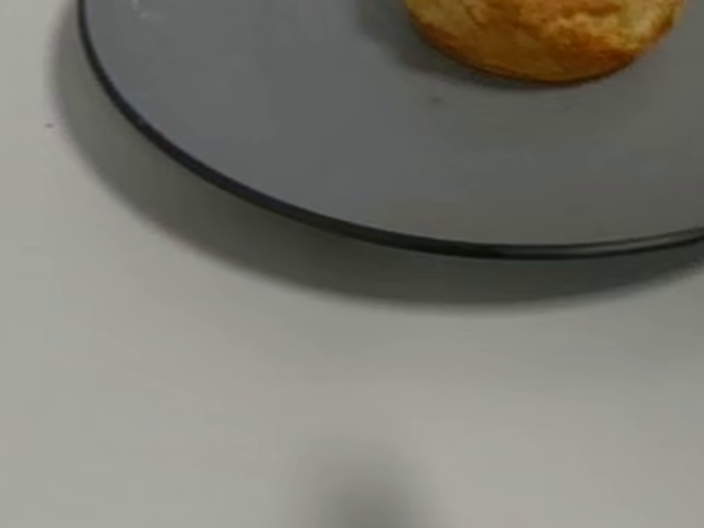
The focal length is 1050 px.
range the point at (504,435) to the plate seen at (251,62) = 0.13 metres
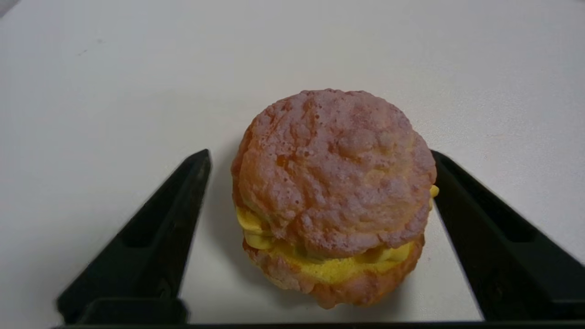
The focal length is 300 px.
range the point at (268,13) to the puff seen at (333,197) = 0.13 metres
